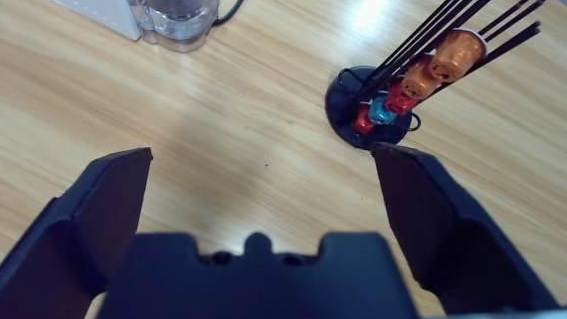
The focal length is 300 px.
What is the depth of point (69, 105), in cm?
32.2
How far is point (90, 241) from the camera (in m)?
0.076
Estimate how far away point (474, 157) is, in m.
0.383
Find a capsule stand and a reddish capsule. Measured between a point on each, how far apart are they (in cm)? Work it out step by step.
Capsule stand: pixel (344, 90), depth: about 36.6 cm
Reddish capsule: pixel (400, 102), depth: about 27.1 cm
Offset across the image: about 4.1 cm
Depth offset = 36.6 - 27.1 = 9.5 cm
Total distance = sqrt(offset across the image^2 + depth offset^2) = sqrt(4.1^2 + 9.5^2) = 10.3 cm
